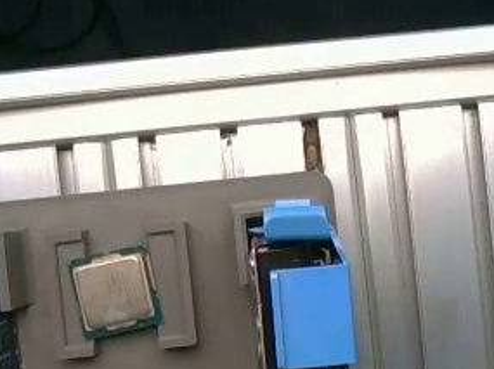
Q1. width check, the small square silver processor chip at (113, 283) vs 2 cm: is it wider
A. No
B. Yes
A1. B

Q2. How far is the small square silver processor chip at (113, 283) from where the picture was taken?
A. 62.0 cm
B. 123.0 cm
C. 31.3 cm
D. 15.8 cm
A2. C

